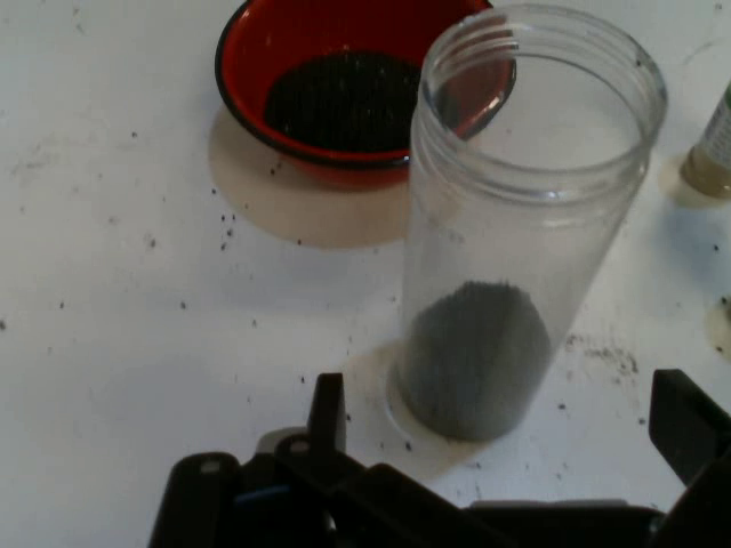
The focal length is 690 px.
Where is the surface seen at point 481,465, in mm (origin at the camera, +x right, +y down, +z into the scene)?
(51, 84, 307)

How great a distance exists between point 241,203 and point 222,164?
32mm

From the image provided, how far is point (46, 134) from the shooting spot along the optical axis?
421 millimetres

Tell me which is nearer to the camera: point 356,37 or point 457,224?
point 457,224

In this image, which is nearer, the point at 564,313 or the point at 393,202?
the point at 564,313

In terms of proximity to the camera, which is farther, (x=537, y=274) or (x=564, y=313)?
(x=564, y=313)

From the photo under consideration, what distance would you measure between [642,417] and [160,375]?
22.6cm

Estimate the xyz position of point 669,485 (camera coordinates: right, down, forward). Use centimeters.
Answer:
(13.1, 9.1, 30.0)

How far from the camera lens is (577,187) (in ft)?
0.566

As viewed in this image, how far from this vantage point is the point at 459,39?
192mm

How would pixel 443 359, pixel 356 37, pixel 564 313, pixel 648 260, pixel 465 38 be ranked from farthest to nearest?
pixel 356 37 > pixel 648 260 > pixel 443 359 > pixel 564 313 > pixel 465 38

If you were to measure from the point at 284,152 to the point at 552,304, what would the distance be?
0.166 m

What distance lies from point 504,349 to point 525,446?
8.8 cm

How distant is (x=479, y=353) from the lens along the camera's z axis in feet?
0.807

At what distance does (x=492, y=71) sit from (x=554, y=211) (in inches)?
1.94

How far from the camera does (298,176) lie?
399 mm

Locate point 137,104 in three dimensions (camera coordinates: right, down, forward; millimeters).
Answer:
(-142, -106, 433)

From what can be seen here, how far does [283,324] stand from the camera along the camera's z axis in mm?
348

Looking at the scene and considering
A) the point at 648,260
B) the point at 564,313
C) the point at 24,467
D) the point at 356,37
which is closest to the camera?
the point at 564,313

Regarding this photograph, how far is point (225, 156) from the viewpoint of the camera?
0.408 metres

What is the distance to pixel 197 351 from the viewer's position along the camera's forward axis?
0.341 meters

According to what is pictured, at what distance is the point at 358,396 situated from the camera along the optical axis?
0.326 metres

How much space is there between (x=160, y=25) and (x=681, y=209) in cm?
35.0
